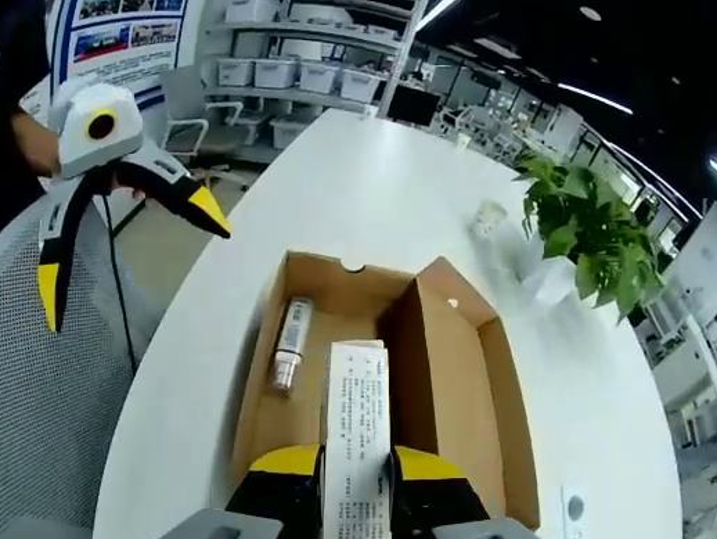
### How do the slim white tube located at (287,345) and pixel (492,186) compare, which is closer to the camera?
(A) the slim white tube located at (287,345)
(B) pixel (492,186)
(A)

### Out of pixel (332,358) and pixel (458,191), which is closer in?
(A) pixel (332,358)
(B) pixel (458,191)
(A)

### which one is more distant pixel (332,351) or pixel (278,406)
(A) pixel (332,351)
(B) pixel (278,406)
(B)

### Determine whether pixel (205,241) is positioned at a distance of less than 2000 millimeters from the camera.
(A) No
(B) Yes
(B)

